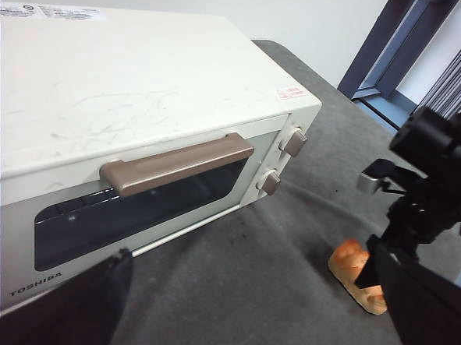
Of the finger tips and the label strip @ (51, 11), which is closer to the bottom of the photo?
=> the finger tips
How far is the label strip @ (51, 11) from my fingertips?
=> approx. 350 mm
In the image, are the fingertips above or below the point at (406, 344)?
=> above
